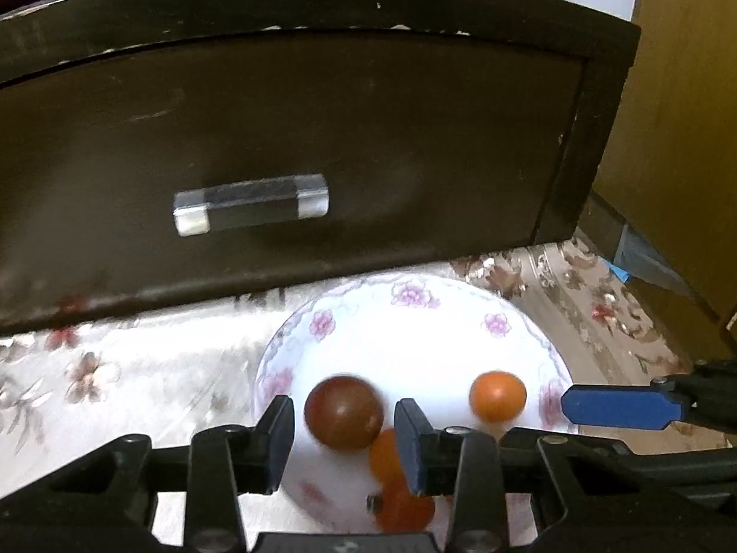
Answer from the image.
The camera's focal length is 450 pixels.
Before the grasp: does the dark red round fruit near [342, 408] fit within a 6 cm grip aperture?
[A] No [B] Yes
Answer: [B] Yes
The floral-rimmed white bowl and the dark red round fruit near [342, 408]: which one is nearer to the camera?
[A] the dark red round fruit [B] the floral-rimmed white bowl
Answer: [A] the dark red round fruit
